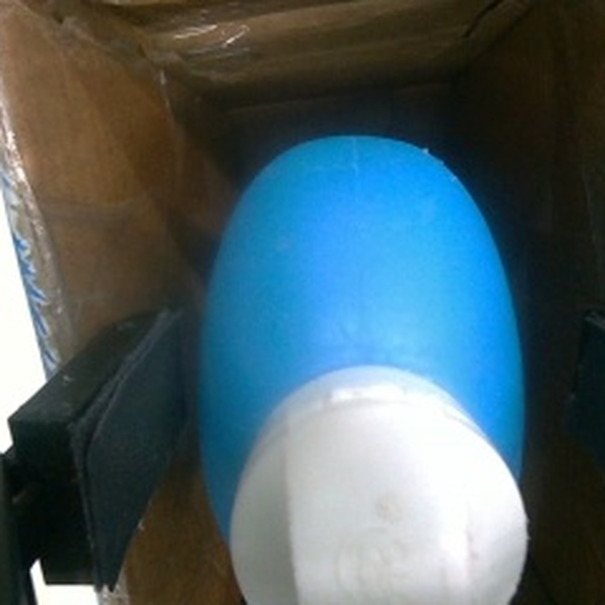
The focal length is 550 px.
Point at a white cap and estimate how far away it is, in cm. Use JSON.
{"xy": [379, 518], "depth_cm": 4.8}
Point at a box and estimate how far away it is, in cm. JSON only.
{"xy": [149, 94], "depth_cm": 13.0}
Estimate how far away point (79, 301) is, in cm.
8.6
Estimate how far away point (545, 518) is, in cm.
13.9
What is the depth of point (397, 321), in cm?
6.8
